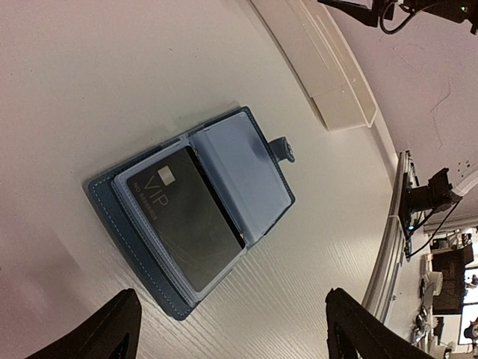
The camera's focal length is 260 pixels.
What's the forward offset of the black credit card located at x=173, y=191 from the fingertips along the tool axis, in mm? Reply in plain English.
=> Looking down the gripper's axis, the fingertips are behind the black credit card located at x=173, y=191 by 77 mm.
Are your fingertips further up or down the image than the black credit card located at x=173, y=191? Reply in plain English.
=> The fingertips are further down in the image.
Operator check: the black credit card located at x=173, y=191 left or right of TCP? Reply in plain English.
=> Compared with the jaws, the black credit card located at x=173, y=191 is off to the left.
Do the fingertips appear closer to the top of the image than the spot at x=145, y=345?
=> Yes.
